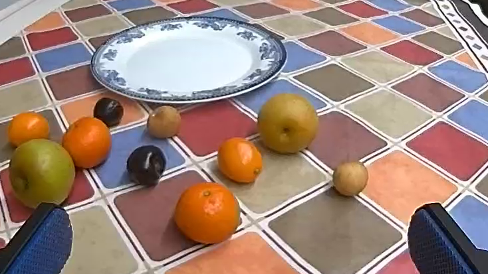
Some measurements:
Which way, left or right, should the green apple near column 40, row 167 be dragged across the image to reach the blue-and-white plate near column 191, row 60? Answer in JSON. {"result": "right"}
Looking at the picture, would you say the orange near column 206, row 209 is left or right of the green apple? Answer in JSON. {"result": "right"}
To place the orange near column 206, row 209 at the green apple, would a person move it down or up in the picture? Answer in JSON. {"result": "up"}
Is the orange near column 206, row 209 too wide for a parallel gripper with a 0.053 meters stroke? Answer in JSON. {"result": false}
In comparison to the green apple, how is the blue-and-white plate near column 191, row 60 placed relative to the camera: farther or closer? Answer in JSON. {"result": "farther"}
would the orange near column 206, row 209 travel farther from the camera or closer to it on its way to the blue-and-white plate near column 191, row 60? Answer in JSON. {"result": "farther"}
